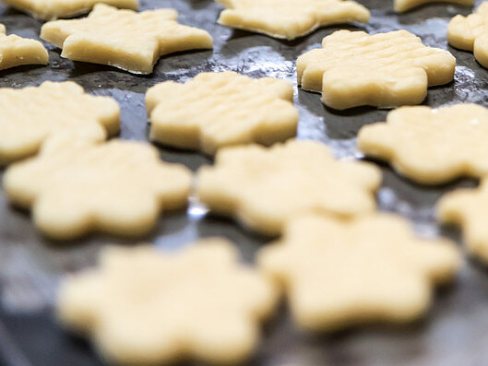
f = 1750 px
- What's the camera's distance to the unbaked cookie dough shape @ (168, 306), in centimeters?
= 39.8
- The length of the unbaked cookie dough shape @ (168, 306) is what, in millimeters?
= 50
